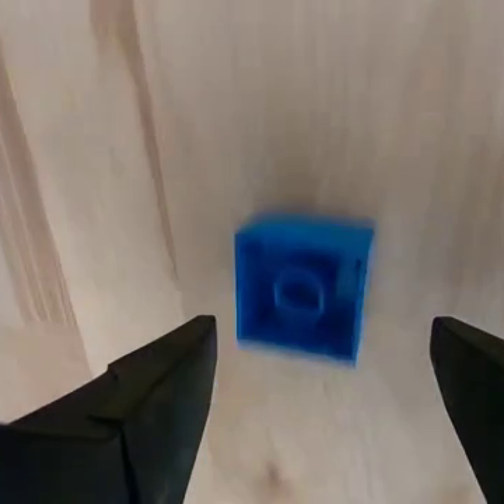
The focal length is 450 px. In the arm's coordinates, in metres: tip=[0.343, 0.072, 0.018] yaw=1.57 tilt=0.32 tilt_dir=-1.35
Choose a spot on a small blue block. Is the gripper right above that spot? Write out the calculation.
Small blue block: pixel (303, 254)
Going straight down, the gripper lands at: (336, 315)
Offset right in the image ≈ -0.009 m
Offset up in the image ≈ 0.016 m
Image right, in the arm's axes = (cos(yaw), sin(yaw)) = (cos(1.57), sin(1.57)) = (0.001, 1.000)
Image up, in the arm's axes = (-sin(yaw), cos(yaw)) = (-1.000, 0.001)
Move = offset right · image right + offset up · image up = -0.009 · (0.001, 1.000) + 0.016 · (-1.000, 0.001) = (-0.016, -0.009) m
Goal = tip + move = (0.343, 0.072) + (-0.016, -0.009) = (0.327, 0.063) m
Distance to move = √((-0.016)² + (-0.009)²) = 0.018 m
Lined up (within 0.02 m)? 0.018 < 0.02, so yes
